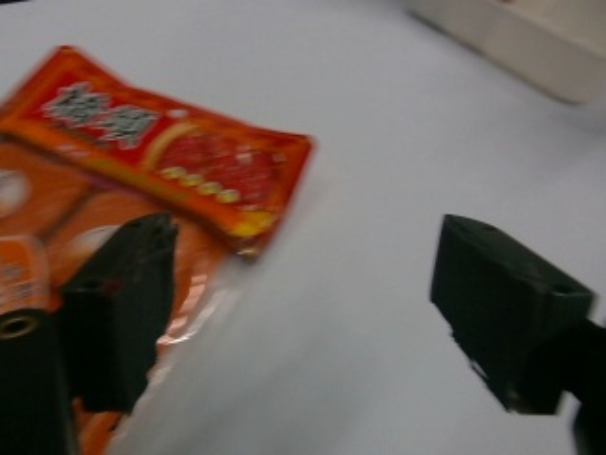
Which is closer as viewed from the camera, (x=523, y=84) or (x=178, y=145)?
(x=178, y=145)

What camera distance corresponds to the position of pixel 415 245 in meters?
0.25

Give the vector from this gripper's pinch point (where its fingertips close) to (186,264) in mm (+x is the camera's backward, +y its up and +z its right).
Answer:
(-80, -10, -56)

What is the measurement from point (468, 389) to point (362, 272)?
0.247 feet

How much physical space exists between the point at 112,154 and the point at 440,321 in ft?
0.67

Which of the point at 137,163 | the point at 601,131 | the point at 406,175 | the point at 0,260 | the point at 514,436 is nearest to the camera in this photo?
the point at 0,260

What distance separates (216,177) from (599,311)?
0.770 feet

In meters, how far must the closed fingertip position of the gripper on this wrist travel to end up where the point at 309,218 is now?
0.13

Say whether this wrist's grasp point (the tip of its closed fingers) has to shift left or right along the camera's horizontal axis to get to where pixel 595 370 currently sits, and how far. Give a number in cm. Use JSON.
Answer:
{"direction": "right", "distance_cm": 4.7}

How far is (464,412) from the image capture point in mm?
193

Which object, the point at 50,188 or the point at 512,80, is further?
the point at 512,80

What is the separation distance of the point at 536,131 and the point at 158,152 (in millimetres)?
317

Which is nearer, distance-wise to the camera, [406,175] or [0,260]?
[0,260]

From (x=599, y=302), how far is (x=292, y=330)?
0.19 meters

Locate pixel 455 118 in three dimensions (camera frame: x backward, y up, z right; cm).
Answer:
(-35.4, 9.1, 12.6)

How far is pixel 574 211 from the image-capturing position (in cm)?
30.9

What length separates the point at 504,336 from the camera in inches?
3.14

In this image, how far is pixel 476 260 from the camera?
86 mm

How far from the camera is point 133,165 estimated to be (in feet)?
0.75

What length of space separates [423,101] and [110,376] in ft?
1.14

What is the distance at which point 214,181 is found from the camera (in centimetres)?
23.3

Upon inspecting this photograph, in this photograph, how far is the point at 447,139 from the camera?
1.087 feet

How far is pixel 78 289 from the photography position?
0.07m

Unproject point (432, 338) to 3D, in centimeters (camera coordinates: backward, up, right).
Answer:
(-21.4, -5.6, 6.5)

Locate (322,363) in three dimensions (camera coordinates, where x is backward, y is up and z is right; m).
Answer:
(-0.191, -0.063, 0.009)

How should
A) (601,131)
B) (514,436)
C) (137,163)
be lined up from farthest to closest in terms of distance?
(601,131) > (137,163) > (514,436)

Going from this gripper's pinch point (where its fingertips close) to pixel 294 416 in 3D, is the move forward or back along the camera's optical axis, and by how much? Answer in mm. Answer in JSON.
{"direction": "forward", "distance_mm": 59}
